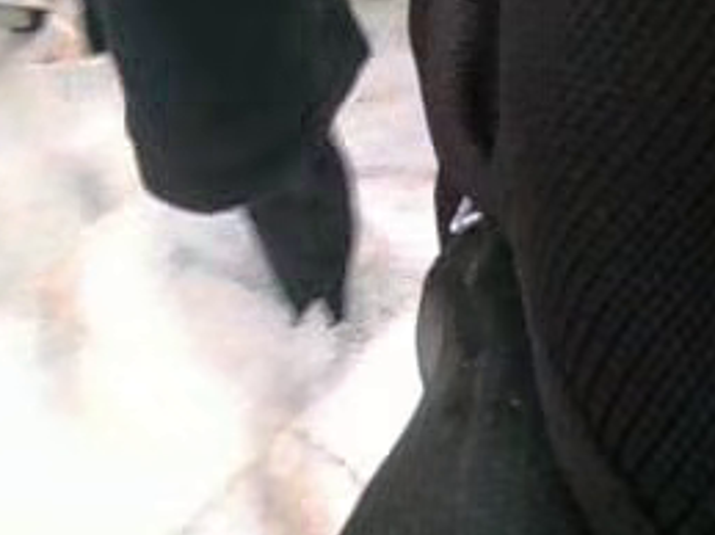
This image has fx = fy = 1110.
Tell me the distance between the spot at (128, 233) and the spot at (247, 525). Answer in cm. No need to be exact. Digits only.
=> 28
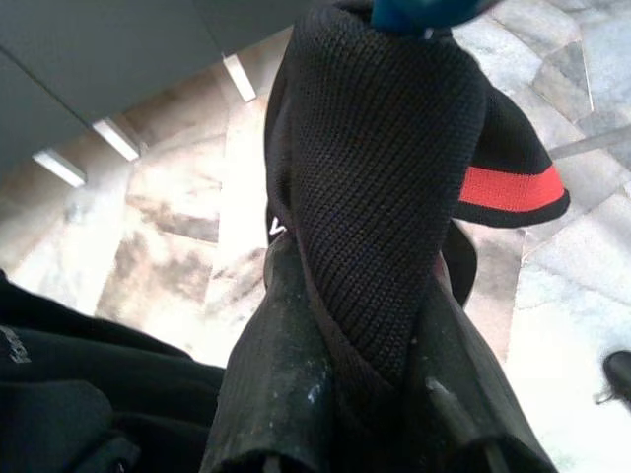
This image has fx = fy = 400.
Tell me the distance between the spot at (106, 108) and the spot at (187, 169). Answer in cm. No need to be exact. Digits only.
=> 24
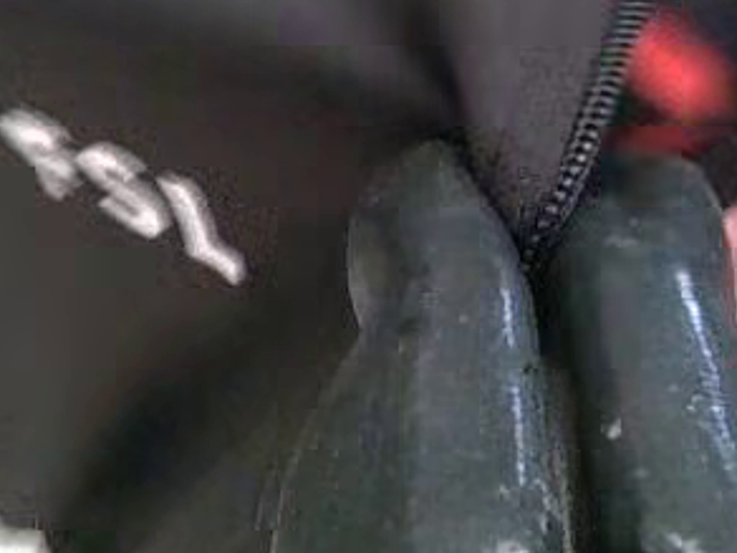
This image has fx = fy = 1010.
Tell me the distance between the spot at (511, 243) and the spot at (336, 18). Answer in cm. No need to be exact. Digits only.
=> 5
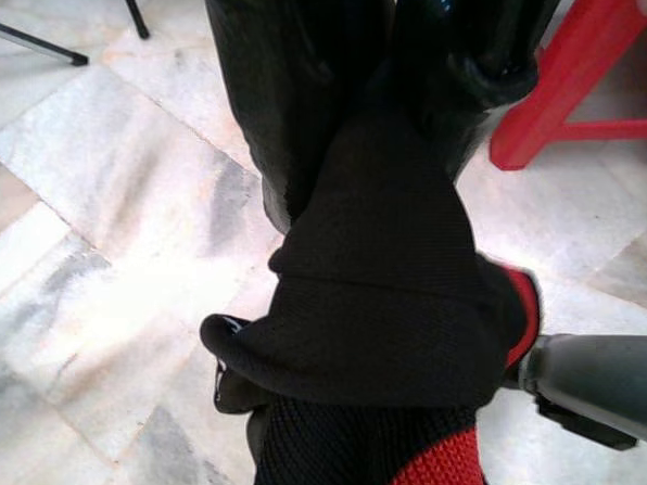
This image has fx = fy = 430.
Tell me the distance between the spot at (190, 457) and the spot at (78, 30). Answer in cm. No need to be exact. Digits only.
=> 97
